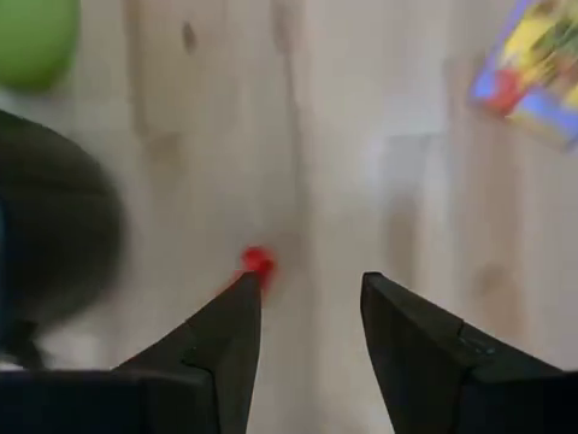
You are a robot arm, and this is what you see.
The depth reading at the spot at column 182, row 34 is 280 millimetres.
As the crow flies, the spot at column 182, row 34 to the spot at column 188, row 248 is 156 millimetres.
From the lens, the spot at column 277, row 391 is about 281 millimetres away.
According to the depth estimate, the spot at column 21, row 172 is 176 millimetres from the camera.
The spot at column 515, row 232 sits 260 millimetres from the camera.
